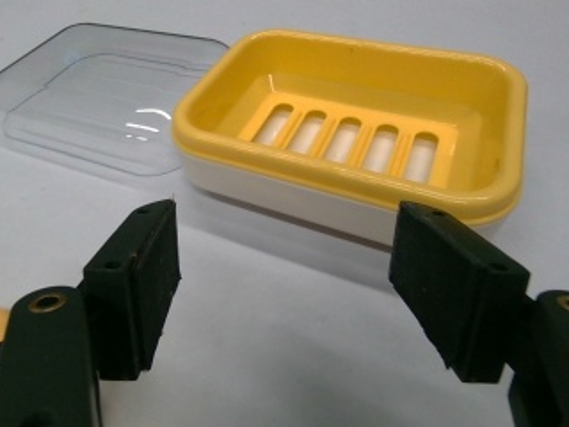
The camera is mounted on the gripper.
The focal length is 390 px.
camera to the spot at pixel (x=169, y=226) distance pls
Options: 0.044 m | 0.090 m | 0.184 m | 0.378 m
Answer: 0.090 m
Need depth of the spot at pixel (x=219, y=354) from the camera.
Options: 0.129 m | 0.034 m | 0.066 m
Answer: 0.129 m
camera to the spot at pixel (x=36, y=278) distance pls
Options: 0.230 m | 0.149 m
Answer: 0.149 m
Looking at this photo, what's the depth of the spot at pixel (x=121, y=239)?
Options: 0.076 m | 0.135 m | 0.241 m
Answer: 0.076 m
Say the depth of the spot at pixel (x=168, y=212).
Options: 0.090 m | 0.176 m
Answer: 0.090 m
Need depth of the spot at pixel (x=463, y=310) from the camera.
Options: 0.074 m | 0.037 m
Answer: 0.074 m
